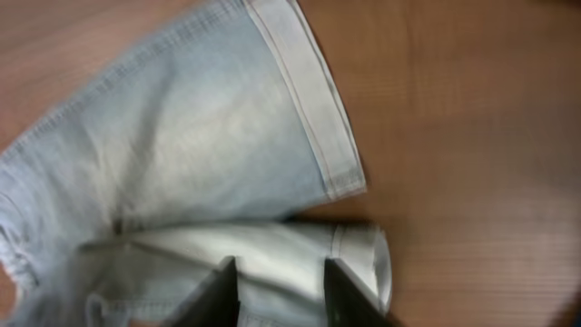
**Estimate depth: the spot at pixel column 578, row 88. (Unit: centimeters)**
roughly 21.1 cm

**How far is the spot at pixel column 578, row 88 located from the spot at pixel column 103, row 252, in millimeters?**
roughly 475 mm

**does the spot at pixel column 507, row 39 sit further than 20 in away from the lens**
no

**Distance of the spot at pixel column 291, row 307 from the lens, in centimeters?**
roughly 27.6 cm

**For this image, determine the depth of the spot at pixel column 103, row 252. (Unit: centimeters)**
roughly 34.4 cm

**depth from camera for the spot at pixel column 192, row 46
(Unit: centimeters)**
roughly 27.8 cm

